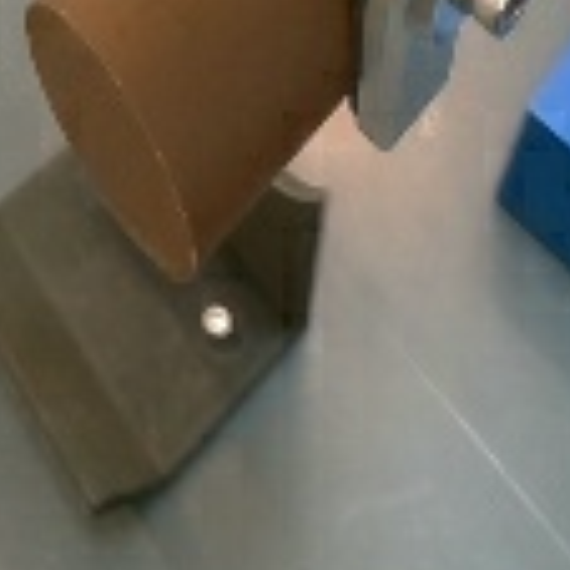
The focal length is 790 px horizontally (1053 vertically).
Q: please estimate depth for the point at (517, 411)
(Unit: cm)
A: 32.5
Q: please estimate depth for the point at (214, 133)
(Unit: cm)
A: 11.0
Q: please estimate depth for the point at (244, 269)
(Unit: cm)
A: 33.3
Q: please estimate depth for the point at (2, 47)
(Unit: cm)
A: 37.8
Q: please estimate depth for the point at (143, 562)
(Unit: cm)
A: 29.4
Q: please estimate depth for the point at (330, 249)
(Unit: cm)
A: 34.8
